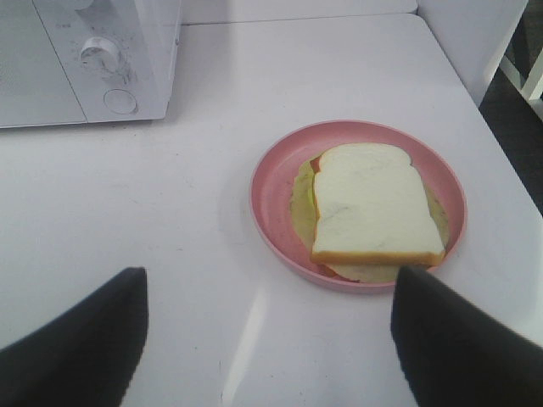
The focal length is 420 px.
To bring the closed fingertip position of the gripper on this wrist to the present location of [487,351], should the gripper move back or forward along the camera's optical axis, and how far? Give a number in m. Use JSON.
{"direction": "back", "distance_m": 0.044}

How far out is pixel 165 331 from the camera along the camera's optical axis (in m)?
0.36

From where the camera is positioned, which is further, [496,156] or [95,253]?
[496,156]

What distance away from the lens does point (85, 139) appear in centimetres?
51.8

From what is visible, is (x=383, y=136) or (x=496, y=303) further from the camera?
(x=383, y=136)

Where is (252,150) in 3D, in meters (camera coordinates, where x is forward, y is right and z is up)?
(0.501, -0.023, 0.043)

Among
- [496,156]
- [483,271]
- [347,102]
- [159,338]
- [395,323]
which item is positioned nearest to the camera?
[395,323]

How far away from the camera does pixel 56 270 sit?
15.89 inches

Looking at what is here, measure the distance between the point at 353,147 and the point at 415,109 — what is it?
16.4 cm

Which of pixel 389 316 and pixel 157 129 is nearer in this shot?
pixel 389 316

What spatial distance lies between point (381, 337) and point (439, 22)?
1.630ft

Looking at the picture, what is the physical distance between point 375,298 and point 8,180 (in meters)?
0.41

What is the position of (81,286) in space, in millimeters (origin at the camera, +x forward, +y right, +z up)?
(393, -175, -91)

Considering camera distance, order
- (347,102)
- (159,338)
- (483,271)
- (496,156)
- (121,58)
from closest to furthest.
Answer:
(159,338) < (483,271) < (121,58) < (496,156) < (347,102)

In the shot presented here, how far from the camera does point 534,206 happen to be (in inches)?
17.45

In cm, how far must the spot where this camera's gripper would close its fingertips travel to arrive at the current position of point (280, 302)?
26.7

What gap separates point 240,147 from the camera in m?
0.50

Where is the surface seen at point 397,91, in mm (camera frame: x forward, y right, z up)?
(569, 168, 128)

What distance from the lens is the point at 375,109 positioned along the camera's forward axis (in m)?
0.55

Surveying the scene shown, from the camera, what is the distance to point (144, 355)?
35.1cm

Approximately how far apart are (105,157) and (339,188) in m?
0.28

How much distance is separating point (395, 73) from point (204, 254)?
14.83 inches

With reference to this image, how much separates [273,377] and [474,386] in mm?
283

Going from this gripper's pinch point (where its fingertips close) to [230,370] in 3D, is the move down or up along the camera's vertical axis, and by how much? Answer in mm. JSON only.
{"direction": "down", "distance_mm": 115}

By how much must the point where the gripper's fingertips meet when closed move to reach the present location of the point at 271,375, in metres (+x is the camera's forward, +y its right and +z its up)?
(0.218, -0.001, -0.118)

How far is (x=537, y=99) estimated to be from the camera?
5.178ft

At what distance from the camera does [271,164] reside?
18.05 inches
